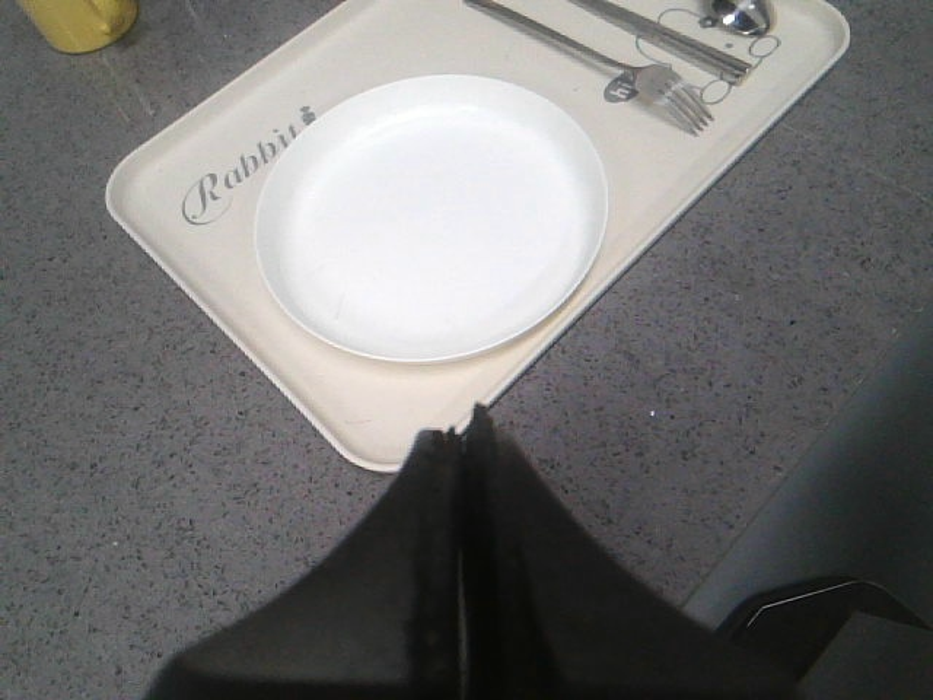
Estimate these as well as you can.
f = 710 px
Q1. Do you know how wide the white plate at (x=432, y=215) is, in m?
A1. 0.182 m.

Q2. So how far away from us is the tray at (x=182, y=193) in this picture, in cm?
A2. 41.9 cm.

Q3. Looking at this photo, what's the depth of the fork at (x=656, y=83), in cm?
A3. 41.9 cm.

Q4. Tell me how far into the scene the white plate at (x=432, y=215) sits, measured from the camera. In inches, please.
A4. 15.3 in.

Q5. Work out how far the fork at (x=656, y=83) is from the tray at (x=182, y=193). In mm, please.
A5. 284 mm.

